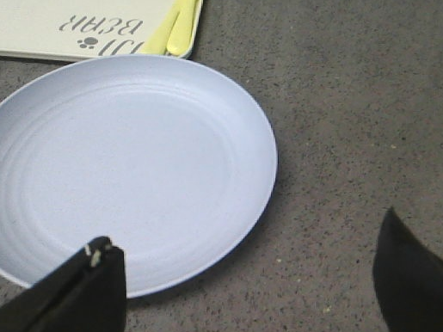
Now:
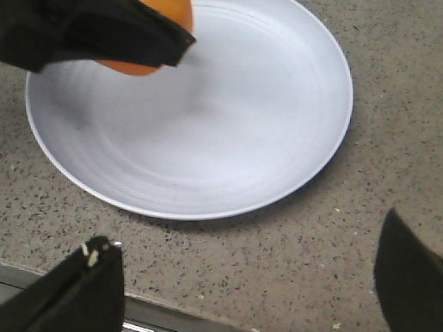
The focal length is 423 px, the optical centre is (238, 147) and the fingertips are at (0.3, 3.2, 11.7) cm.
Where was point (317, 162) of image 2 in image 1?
[253, 216]
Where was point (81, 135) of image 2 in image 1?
[16, 228]
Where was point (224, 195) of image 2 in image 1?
[167, 265]
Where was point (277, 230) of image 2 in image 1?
[223, 291]
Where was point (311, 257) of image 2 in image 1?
[259, 312]
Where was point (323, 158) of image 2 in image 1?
[257, 211]
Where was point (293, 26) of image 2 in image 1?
[216, 92]
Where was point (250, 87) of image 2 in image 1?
[183, 155]
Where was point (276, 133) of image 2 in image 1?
[212, 195]
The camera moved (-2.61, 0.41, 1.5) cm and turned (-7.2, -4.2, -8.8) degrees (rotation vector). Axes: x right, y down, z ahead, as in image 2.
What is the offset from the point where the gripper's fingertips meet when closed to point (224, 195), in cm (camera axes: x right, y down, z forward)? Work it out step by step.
Match in image 1: (167, 265)
Lens distortion: small
Corrected for the turn = (167, 265) rotated by (7.2, 4.2, 8.8) degrees = (187, 199)
Parallax in x = 187 - 224 = -37 px
Pixels from centre = 187 - 238 = -51 px
Depth = (focal length * move right - pixels from centre * move ahead) / parallax = (423 * (-2.61) - (-51) * 1.5) / (-37) = (-1104.03 - (-76.5)) / (-37) = -1027.53 / (-37) = 27.8 cm
Right of the camera = (x - centre x) * depth / focal length = (224 - 238) * 27.8 / 423 = -0.9 cm
Down from the camera = (y - centre y) * depth / focal length = (195 - 147) * 27.8 / 423 = 3.2 cm
From the fingertips = (right, down, depth) - fingertips = (-0.9, 3.2, 27.8) - (0.3, 3.2, 11.7) = (-1.2, 0.0, 16.1) cm
Would the fingertips close on that exact spot? no
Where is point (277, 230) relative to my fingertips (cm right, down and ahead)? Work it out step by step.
Match in image 1: (223, 291)
Lens distortion: small
Corrected for the turn = (223, 291) rotated by (7.2, 4.2, 8.8) degrees = (237, 232)
Parallax in x = 237 - 277 = -40 px
Pixels from centre = 237 - 238 = -1 px
Depth = (focal length * move right - pixels from centre * move ahead) / parallax = (423 * (-2.61) - (-1) * 1.5) / (-40) = (-1104.03 - (-1.5)) / (-40) = -1102.53 / (-40) = 27.6 cm
Right of the camera = (x - centre x) * depth / focal length = (277 - 238) * 27.6 / 423 = 2.5 cm
Down from the camera = (y - centre y) * depth / focal length = (230 - 147) * 27.6 / 423 = 5.4 cm
From the fingertips = (right, down, depth) - fingertips = (2.5, 5.4, 27.6) - (0.3, 3.2, 11.7) = (2.2, 2.2, 15.9) cm
Would the fingertips close on that exact spot? no
